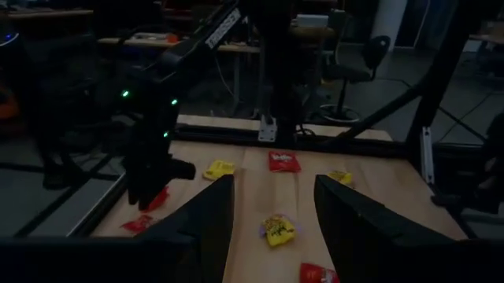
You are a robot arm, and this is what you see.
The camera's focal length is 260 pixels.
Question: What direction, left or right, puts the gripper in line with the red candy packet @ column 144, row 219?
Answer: left

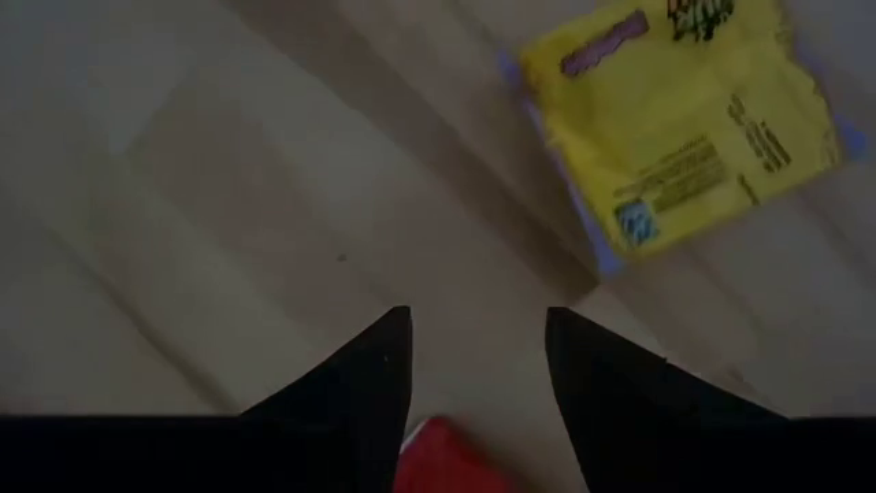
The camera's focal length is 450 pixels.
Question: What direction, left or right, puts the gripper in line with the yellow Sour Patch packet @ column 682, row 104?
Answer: right

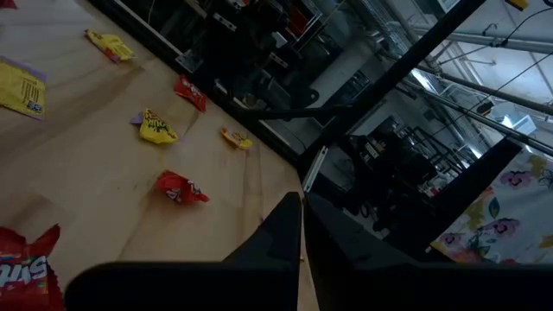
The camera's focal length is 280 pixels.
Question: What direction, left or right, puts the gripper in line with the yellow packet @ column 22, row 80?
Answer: left

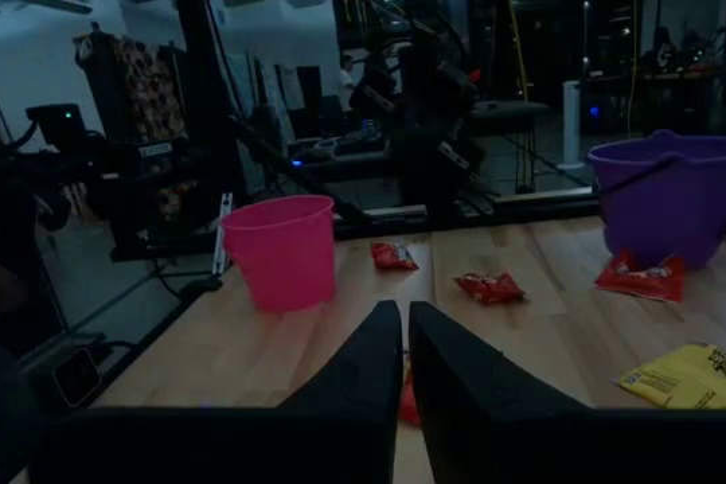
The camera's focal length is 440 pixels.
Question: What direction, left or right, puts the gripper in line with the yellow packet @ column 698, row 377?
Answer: right

